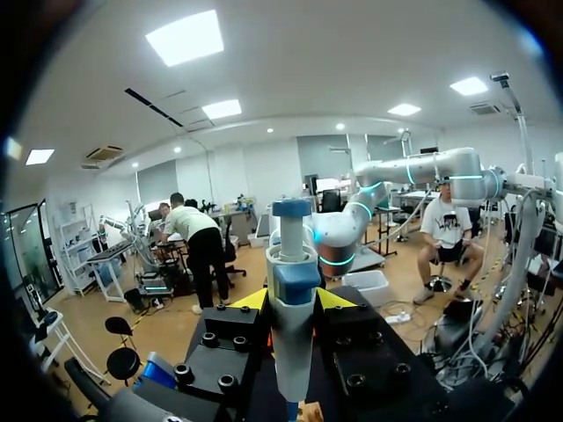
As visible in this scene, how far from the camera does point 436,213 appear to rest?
1305 millimetres

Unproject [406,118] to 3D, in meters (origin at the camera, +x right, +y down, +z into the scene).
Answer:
(3.101, -2.688, 3.699)

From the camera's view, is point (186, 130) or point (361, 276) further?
point (186, 130)

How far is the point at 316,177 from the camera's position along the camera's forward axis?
17.313ft

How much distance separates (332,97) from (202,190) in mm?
4156

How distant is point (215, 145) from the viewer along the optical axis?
4.478 metres

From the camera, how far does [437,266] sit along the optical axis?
1.926 m

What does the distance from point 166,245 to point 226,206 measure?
2.054 metres

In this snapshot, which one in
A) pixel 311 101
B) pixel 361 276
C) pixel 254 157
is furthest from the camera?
pixel 254 157

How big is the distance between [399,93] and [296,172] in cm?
360.1

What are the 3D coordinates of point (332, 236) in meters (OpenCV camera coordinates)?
(0.096, 0.037, 0.406)

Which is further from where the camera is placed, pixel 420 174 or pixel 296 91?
pixel 296 91

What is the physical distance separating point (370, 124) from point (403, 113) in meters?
1.050

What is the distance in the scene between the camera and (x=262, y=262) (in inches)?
119.14

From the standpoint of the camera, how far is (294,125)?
12.970 feet

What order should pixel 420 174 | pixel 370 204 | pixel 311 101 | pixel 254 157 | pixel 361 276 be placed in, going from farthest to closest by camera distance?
pixel 254 157 > pixel 311 101 > pixel 361 276 > pixel 370 204 > pixel 420 174

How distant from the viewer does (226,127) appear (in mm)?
3305

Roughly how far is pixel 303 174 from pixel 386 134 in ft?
10.902

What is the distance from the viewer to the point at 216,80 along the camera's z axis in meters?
1.660

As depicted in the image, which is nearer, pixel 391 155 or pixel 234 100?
pixel 234 100

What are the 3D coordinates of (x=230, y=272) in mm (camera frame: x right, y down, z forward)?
(-859, 783, 2557)

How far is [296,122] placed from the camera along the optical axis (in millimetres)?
3776

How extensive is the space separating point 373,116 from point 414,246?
3177 millimetres
